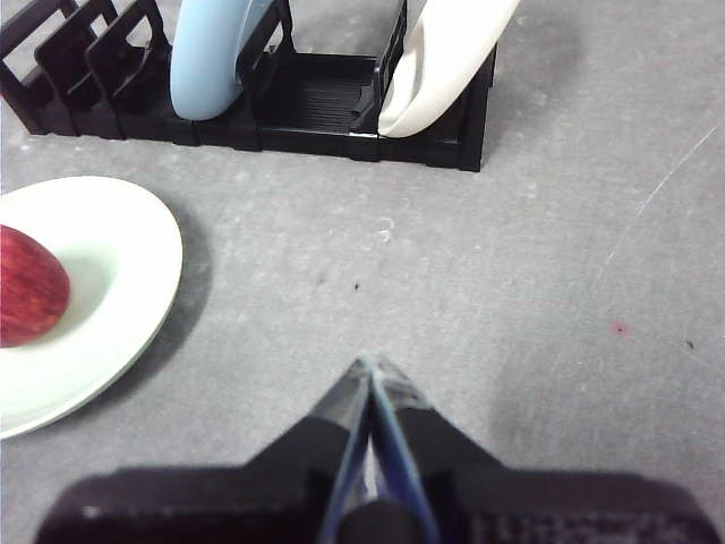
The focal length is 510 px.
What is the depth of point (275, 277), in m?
0.343
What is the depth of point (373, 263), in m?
0.342
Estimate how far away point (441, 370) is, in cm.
29.4
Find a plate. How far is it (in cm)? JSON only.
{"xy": [108, 285], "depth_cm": 35.0}
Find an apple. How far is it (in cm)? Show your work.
Location: (28, 299)
Endpoints: (35, 240), (35, 339)
Apparent span = 339 - 240 = 99 px
Actual span: about 5.9 cm
Depth = focal length * actual span / apparent span = 510 * 5.9 / 99 = 30.4 cm
